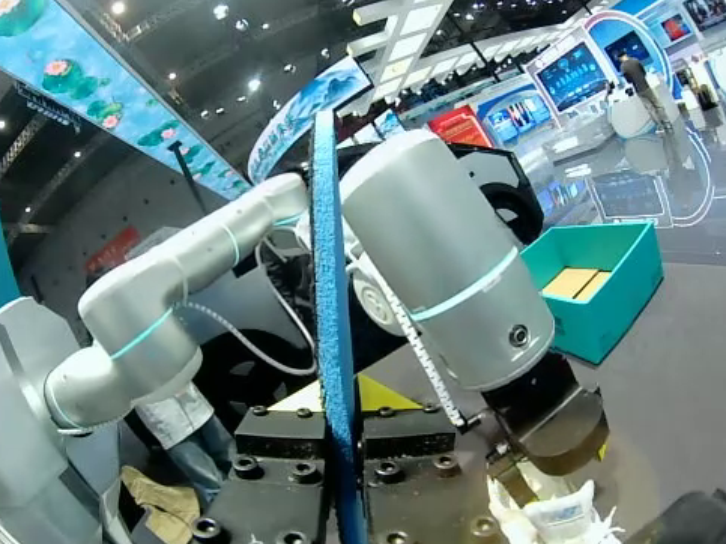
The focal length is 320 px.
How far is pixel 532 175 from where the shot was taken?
223.87 inches

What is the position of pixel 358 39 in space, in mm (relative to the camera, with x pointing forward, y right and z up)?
(5752, -27, 5167)

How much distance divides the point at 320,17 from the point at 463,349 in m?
6.787

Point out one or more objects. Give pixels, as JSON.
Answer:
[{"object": "insole", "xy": [335, 335]}]

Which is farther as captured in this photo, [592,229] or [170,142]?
[170,142]

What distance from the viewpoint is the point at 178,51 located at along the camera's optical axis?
380.0 centimetres

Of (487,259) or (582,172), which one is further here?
(582,172)

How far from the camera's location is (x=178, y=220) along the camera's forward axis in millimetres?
6026

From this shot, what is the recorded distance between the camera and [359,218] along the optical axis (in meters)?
0.212

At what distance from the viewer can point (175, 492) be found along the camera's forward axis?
1312mm

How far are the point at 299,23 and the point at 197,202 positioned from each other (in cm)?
439.0

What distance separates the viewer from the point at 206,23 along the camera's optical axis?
142.15 inches

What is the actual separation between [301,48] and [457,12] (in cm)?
408.4

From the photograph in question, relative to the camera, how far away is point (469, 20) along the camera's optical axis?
5.858m

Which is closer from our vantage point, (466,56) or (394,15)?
(394,15)

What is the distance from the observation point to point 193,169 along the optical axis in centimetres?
624.7

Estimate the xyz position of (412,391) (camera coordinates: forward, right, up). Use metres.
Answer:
(0.774, 0.129, -0.307)

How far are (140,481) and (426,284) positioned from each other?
86.63 inches
